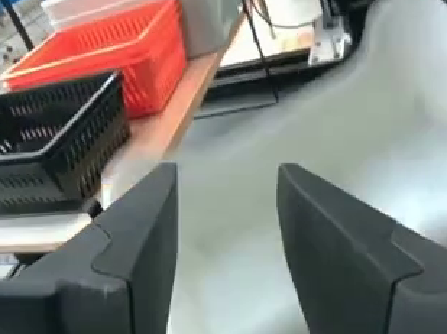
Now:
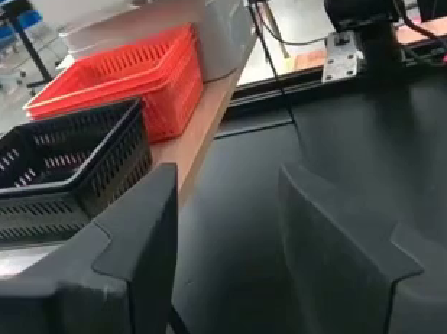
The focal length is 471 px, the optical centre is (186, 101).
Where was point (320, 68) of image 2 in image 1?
[307, 51]
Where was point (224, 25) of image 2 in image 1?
[211, 0]
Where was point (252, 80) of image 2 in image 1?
[237, 60]
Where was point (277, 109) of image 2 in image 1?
[262, 90]
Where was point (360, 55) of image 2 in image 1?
[348, 39]
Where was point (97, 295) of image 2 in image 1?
on the gripper
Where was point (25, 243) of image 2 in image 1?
out of view
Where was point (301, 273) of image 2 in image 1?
on the gripper
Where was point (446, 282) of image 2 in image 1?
on the gripper
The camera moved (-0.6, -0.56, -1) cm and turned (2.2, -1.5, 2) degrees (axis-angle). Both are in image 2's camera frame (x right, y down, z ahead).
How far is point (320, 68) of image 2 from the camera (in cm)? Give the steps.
Same point in image 1: (307, 51)
Lens distortion: small
Without the rotation = (307, 51) rotated by (-2.2, 1.5, -2) degrees = (318, 65)
Parallax in y = 65 − 68 = -3 px, too small to triangulate
Estimated depth ≈ 72.4 cm
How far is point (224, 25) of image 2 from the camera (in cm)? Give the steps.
Same point in image 1: (211, 0)
Lens distortion: small
Without the rotation = (211, 0) rotated by (-2.2, 1.5, -2) degrees = (220, 18)
Parallax in y = 18 − 25 = -7 px, too small to triangulate
Estimated depth ≈ 49.1 cm
